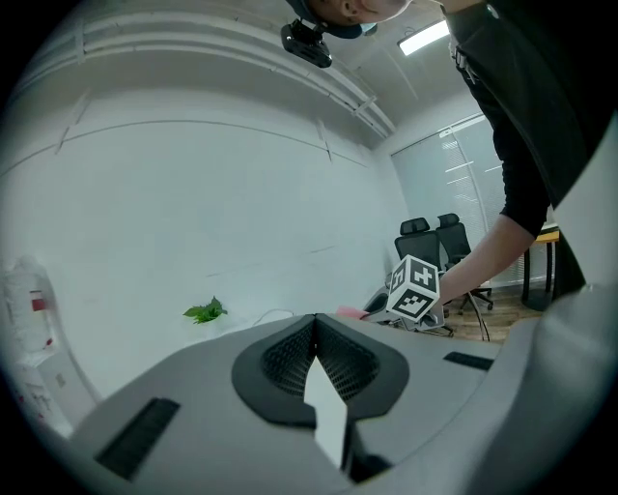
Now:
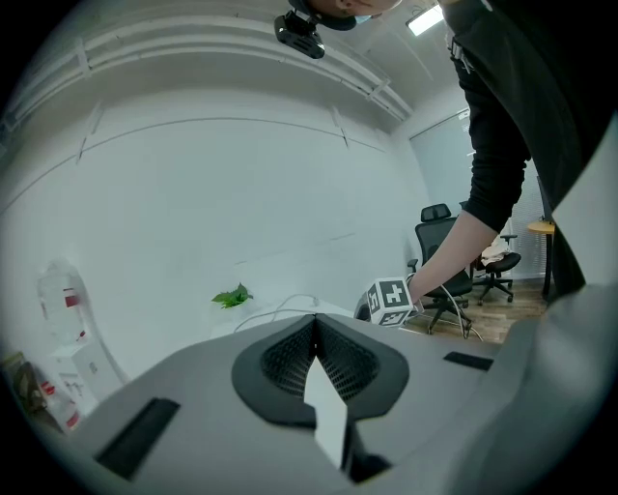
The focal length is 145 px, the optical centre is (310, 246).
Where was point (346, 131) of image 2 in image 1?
[330, 144]
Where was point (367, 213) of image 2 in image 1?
[347, 226]
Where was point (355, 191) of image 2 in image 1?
[336, 205]
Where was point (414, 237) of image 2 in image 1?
[394, 250]
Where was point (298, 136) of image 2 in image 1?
[283, 147]
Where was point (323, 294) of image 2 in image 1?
[301, 309]
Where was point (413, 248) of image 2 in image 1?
[393, 260]
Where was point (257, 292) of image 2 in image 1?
[232, 307]
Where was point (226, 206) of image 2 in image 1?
[202, 214]
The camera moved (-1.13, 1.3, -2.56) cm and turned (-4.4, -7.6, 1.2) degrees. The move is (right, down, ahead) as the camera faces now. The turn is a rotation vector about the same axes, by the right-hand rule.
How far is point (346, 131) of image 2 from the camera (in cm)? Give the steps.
Same point in image 1: (330, 144)
Lens distortion: too large to triangulate
Depth by eye ~ 144.3 cm
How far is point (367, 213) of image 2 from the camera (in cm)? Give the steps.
Same point in image 1: (347, 226)
Lens distortion: small
Without the rotation = (347, 226) rotated by (4.4, 7.6, -1.2) degrees = (368, 212)
Parallax in x = 368 - 367 = 1 px, too small to triangulate
Depth by eye ~ 139.7 cm
